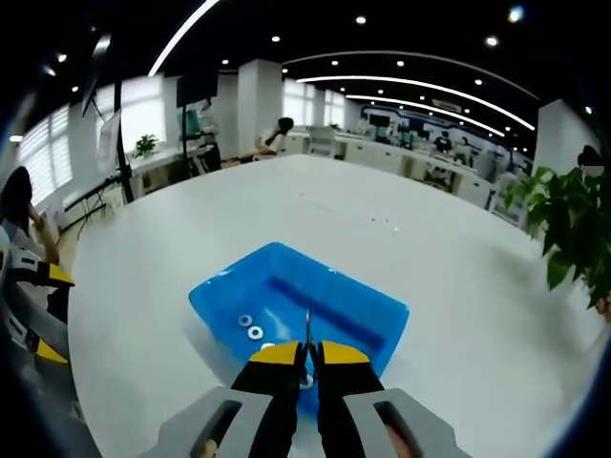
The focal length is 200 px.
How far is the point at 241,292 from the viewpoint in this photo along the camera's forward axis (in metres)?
0.21

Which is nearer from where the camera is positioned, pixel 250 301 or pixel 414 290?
pixel 250 301

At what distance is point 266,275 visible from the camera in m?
0.23

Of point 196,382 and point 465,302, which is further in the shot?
point 465,302

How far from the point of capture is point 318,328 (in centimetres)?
19.4

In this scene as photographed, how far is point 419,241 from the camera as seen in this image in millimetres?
353

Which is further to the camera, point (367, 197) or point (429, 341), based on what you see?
point (367, 197)

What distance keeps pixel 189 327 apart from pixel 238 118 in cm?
464.5

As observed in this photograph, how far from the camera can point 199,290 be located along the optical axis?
163 mm

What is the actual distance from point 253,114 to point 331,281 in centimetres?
424.6

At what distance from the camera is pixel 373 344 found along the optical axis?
0.18m

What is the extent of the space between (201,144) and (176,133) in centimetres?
231.6

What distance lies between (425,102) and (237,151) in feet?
16.89

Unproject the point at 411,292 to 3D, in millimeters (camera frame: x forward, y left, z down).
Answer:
(243, -141, 65)

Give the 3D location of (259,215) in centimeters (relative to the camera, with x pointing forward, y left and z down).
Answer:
(40.4, 10.0, -6.0)

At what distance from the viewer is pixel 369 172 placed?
2.687 ft

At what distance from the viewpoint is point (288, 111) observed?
4514 millimetres

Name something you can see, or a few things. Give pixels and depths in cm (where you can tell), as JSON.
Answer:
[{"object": "blue container", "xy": [358, 307], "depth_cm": 18.6}, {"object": "tweezers", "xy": [307, 329]}]
